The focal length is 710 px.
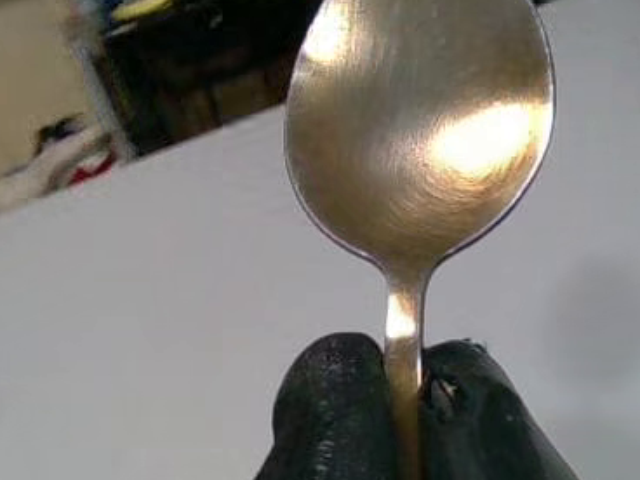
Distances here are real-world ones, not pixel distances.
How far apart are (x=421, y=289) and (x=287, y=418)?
0.04m

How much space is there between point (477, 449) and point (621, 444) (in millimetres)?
200

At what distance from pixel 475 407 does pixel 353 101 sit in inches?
2.35

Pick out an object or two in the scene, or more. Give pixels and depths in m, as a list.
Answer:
- metal spoon (420, 86): 0.116 m

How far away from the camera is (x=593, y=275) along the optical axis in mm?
331

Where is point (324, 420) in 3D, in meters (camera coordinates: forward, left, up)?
(0.075, 0.000, -0.019)

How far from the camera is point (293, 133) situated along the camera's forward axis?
0.402 ft

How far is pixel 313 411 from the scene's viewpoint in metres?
0.08

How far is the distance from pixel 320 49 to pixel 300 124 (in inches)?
0.51

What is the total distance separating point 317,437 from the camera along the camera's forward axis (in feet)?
0.23

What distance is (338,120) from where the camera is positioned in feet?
0.39

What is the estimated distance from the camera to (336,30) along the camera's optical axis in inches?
4.79

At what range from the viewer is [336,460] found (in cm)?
6.8

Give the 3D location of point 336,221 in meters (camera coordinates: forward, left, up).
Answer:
(0.117, -0.003, 0.003)

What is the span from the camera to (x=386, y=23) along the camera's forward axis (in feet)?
0.39
